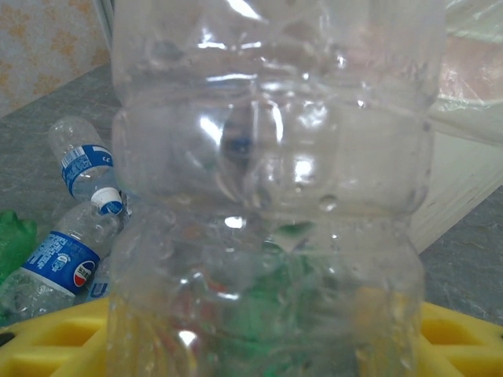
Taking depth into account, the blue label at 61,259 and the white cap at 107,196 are 0.086 m apart.
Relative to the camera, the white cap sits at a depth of 0.351 m.
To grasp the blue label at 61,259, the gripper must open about 0.055 m.
